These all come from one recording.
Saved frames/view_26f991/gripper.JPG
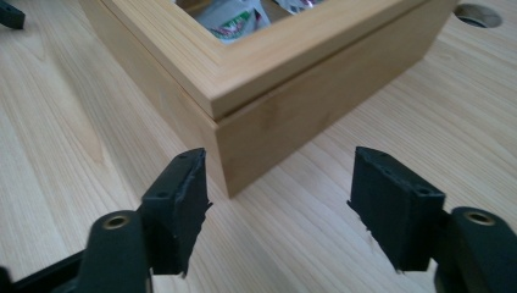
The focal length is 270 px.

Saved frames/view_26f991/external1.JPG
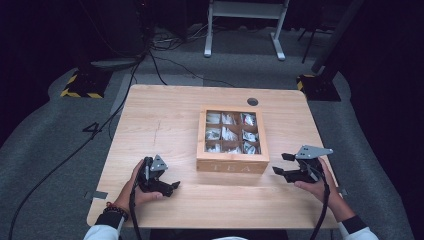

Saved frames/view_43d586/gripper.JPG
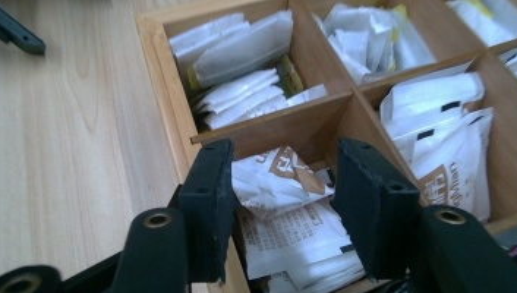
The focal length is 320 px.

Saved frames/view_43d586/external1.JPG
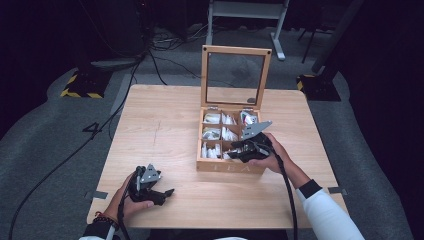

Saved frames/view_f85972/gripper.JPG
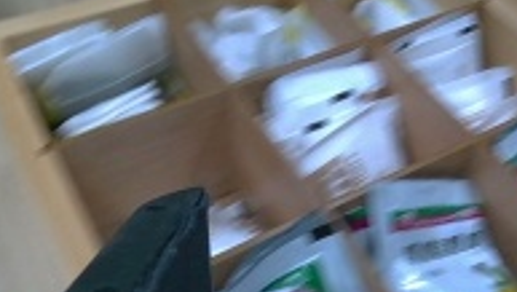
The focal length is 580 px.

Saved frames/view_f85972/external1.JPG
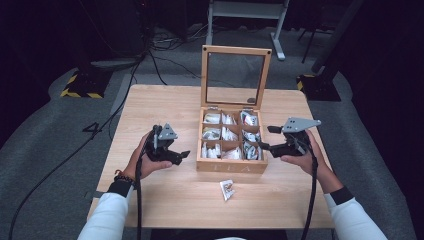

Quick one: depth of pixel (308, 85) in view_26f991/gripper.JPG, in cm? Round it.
14 cm.
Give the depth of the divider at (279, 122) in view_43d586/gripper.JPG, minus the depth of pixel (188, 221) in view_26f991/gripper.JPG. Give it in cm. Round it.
6 cm.
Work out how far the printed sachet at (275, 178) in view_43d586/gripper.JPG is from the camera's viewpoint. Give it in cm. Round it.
13 cm.
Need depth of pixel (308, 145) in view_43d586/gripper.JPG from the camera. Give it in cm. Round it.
16 cm.
